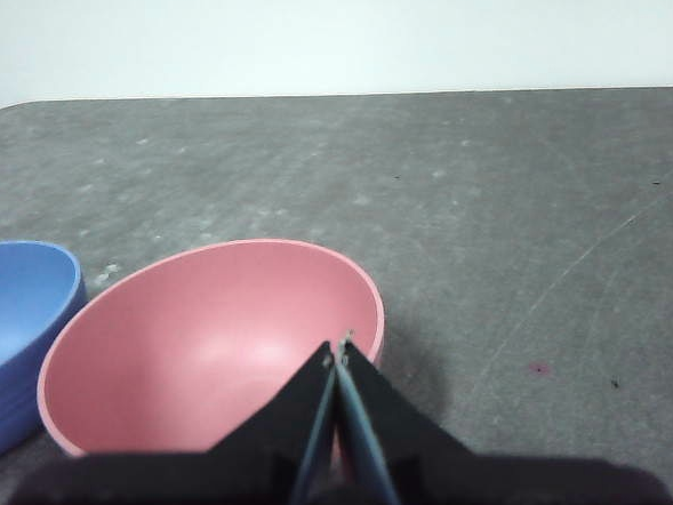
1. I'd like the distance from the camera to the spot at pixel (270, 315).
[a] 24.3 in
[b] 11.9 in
b
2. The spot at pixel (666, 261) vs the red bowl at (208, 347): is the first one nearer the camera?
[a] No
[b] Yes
a
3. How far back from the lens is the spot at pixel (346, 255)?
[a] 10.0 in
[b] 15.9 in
b
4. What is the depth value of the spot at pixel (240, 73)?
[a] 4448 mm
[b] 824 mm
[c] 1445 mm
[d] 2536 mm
b
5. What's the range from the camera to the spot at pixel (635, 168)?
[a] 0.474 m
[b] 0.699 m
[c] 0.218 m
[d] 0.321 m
a
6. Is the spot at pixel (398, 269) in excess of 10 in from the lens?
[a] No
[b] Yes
b
